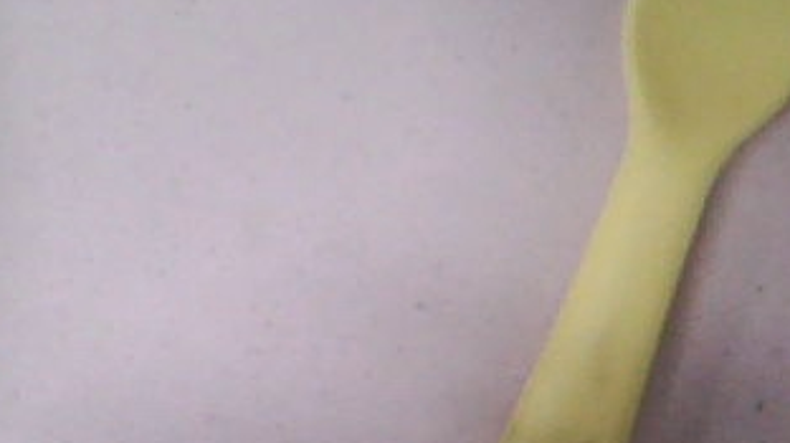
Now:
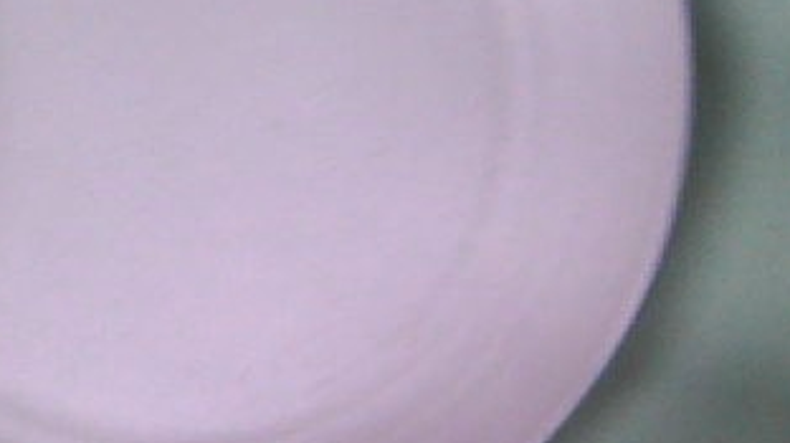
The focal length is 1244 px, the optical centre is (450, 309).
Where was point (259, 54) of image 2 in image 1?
[349, 245]
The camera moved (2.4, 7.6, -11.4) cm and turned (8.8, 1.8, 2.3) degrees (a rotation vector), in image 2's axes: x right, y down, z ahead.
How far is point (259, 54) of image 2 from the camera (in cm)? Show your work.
In image 1: (349, 245)
Lens distortion: small
Corrected for the turn = (349, 245) rotated by (-8.8, -1.8, -2.3) degrees = (310, 442)
Shift in y = 442 - 54 = 388 px
Pixels from centre = 442 - 309 = 133 px
Depth = (focal length * move down - pixels from centre * move ahead) / shift = (1244 * 7.6 - 133 * (-11.4)) / 388 = (9454.4 - (-1516.2)) / 388 = 10970.6 / 388 = 28.3 cm
